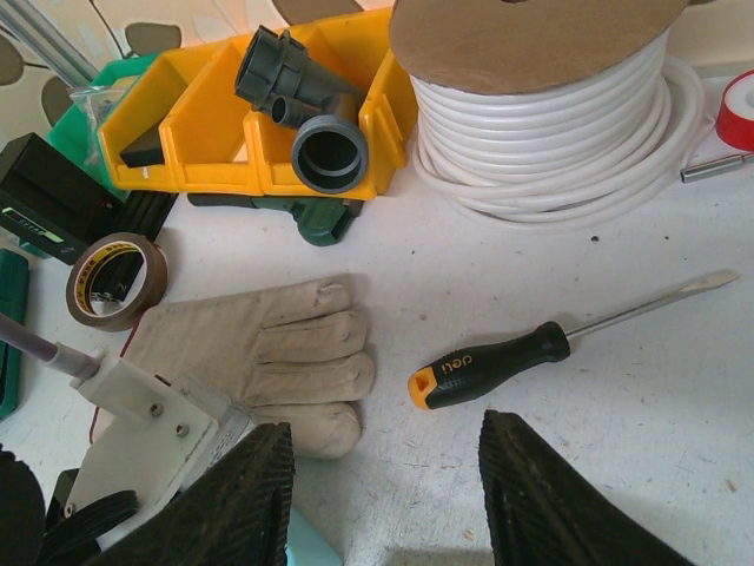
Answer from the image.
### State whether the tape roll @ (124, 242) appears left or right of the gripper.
left

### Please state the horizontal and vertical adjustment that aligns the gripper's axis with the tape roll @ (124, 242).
25.8 cm left, 9.8 cm down

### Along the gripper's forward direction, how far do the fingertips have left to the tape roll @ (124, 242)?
35.0 cm

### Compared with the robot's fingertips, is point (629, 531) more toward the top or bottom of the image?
bottom

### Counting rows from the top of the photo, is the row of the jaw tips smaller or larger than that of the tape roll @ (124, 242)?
larger

